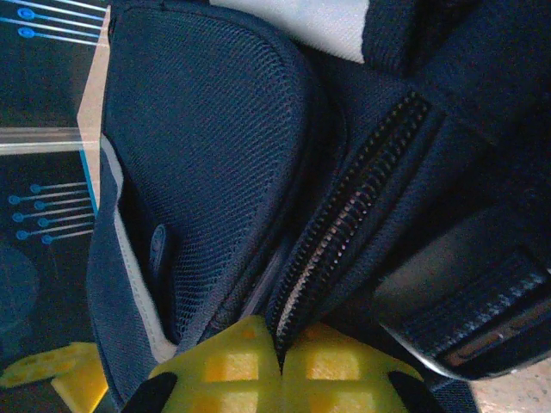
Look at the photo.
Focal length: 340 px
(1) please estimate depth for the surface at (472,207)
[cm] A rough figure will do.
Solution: 7 cm
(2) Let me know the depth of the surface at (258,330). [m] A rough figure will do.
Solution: 0.08 m
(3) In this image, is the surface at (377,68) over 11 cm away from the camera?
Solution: no
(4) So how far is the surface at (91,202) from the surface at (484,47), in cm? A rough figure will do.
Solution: 84 cm
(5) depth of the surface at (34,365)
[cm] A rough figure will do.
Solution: 21 cm
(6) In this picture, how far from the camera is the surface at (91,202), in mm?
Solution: 762 mm
